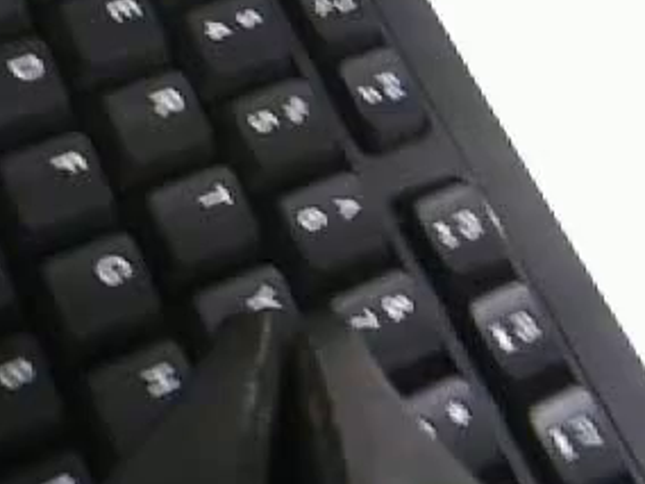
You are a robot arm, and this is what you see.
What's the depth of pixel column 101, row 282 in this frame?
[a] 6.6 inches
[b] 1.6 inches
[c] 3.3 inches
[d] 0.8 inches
a
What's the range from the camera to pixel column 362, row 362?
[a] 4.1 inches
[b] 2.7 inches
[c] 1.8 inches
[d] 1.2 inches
a
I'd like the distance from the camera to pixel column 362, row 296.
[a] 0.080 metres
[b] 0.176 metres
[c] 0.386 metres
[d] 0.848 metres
b
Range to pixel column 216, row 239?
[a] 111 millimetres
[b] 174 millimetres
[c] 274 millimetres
b
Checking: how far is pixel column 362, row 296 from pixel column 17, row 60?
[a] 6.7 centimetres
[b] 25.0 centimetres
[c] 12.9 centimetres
a
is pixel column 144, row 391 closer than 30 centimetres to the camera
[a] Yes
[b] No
a
